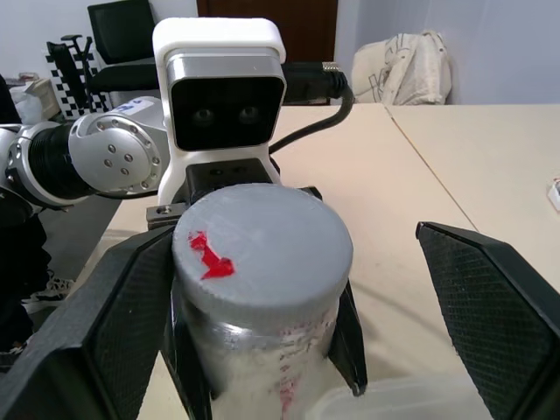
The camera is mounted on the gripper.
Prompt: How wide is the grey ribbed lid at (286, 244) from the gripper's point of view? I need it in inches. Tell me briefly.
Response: Somewhere near 1.8 inches.

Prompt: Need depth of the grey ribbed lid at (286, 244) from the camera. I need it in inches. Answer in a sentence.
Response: The depth is 3.4 inches.

